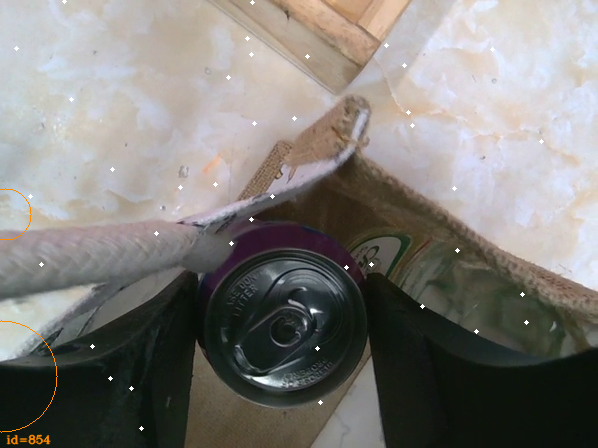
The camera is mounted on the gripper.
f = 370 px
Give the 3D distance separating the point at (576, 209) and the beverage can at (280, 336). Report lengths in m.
0.257 m
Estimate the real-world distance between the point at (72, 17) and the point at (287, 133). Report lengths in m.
0.137 m
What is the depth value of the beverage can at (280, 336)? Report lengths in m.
0.115 m
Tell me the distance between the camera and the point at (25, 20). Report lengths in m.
0.202 m
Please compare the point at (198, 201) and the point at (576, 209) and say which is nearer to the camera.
The point at (198, 201)
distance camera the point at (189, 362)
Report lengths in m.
0.114 m
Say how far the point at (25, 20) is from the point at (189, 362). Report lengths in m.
0.216 m
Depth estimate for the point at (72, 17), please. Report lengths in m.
0.205 m
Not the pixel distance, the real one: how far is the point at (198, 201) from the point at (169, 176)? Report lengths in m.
0.022 m
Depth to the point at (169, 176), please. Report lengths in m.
0.221 m
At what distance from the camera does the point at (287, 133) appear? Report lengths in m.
0.228 m
